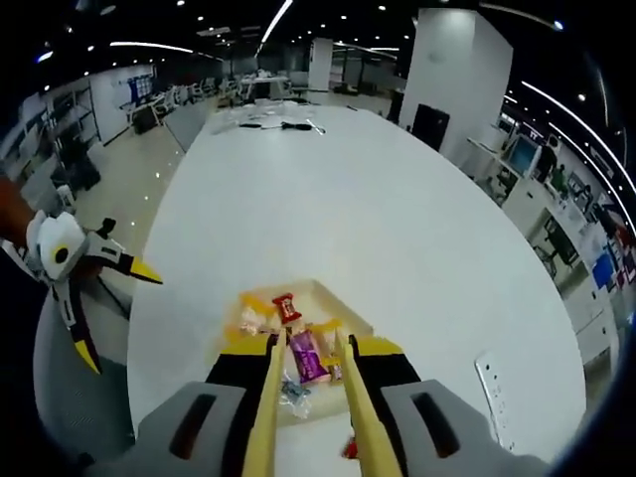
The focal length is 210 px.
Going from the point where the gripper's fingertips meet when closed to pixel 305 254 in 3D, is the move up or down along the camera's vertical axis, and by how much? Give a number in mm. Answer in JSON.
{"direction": "up", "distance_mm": 35}

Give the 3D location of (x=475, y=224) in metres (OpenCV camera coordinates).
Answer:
(0.501, -0.061, 0.511)

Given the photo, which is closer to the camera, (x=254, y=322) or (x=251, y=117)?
(x=254, y=322)

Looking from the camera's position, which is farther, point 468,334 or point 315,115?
point 315,115

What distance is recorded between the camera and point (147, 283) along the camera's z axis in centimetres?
30.3

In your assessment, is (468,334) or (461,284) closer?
(468,334)

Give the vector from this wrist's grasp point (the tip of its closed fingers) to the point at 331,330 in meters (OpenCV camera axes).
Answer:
(0.012, 0.063, 0.141)

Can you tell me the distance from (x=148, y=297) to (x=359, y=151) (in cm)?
79.7

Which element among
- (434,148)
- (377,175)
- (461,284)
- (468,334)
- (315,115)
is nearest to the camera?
(468,334)

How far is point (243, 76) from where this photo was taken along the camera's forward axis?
4.109 meters

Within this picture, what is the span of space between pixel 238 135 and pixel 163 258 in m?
0.675

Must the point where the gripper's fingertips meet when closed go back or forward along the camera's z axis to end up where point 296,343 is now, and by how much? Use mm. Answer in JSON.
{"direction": "forward", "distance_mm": 126}

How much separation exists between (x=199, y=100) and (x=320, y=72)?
346.6 centimetres

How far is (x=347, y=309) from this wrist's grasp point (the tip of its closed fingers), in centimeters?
16.4

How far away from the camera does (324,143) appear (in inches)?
29.96

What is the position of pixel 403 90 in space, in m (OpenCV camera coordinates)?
(1.397, -2.382, 2.415)

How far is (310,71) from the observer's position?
4.218 metres

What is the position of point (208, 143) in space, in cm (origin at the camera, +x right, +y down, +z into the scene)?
(-44.8, -42.3, 73.5)

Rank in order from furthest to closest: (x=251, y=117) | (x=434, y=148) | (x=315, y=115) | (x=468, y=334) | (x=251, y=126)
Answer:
1. (x=434, y=148)
2. (x=315, y=115)
3. (x=251, y=117)
4. (x=251, y=126)
5. (x=468, y=334)

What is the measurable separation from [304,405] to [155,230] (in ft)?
1.548

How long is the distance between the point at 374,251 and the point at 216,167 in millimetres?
536

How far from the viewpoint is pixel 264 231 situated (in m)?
0.417

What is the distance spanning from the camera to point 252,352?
8.1 centimetres

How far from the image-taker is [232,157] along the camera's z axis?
637 mm

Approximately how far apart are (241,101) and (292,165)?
4.986 m

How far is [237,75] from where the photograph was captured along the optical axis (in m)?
4.055

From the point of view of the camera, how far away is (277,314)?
11.45 inches
